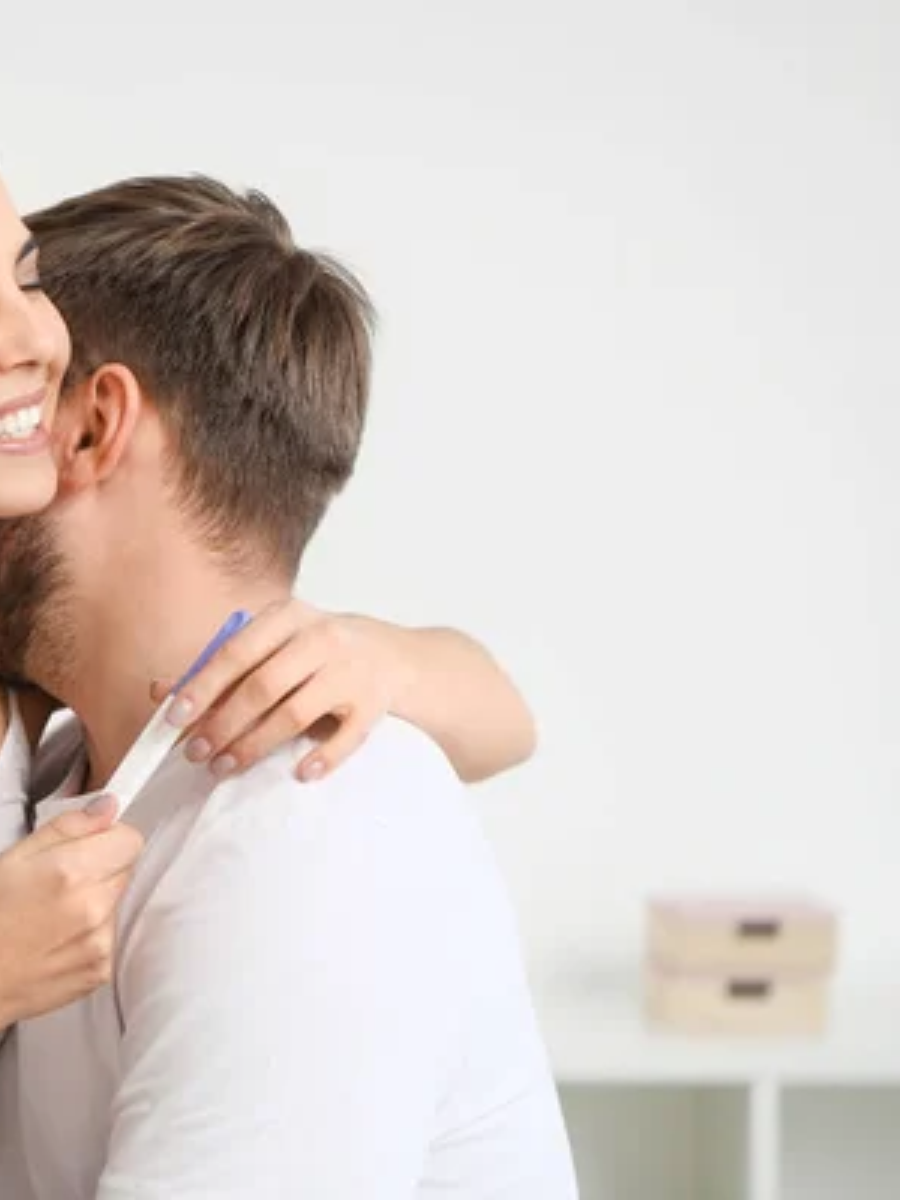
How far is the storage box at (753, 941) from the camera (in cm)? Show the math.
Opposite edges: (646, 935), (836, 938)
True size ≈ 28.1 cm
Size in the image = sqrt((836 - 646)^2 + (938 - 935)^2) = 190 px
Focal length ≈ 2320 px
Depth = focal length * true size / size in the image = 2320 * 28.1 / 190 = 343.1 cm
